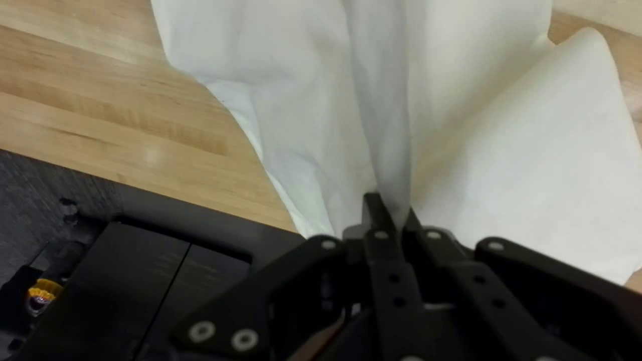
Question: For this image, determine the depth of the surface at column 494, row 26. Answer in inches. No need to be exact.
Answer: 8

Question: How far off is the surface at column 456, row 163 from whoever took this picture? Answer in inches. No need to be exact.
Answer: 7

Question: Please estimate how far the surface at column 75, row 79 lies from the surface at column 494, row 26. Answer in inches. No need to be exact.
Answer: 14

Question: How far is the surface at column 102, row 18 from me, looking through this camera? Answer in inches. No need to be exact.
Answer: 11

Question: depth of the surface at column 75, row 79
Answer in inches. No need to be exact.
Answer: 13

